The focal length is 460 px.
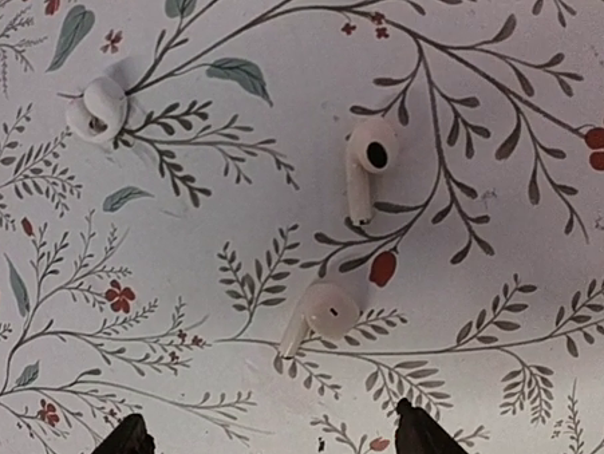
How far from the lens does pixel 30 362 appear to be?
7.51 inches

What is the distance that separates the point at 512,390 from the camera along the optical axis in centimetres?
12.6

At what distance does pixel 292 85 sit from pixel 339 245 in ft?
0.17

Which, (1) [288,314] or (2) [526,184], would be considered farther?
(1) [288,314]

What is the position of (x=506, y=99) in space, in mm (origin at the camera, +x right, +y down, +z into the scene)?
(60, -36, 120)

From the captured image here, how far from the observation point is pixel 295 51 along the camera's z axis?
138 mm

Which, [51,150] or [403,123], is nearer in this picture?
[403,123]

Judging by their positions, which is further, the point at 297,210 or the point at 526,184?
the point at 297,210

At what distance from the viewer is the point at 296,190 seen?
142 mm

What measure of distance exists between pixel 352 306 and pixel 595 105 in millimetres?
94

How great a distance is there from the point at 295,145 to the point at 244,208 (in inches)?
1.05

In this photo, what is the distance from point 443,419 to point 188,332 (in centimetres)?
9.3

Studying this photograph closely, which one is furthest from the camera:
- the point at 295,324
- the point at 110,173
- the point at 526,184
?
the point at 110,173

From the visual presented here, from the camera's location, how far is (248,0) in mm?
142

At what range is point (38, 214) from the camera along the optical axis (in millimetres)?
180

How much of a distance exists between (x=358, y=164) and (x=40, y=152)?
14.1 cm

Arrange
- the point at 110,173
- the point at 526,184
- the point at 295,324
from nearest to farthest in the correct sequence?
1. the point at 526,184
2. the point at 295,324
3. the point at 110,173

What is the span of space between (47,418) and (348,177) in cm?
18.8

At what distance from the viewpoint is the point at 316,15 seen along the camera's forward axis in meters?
0.14

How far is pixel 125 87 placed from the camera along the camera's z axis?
0.16 meters

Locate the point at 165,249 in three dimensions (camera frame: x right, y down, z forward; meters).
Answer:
(-0.049, 0.008, 0.159)

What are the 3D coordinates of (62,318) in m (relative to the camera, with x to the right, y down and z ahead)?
(-0.105, 0.042, 0.180)

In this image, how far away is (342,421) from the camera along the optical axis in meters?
0.14
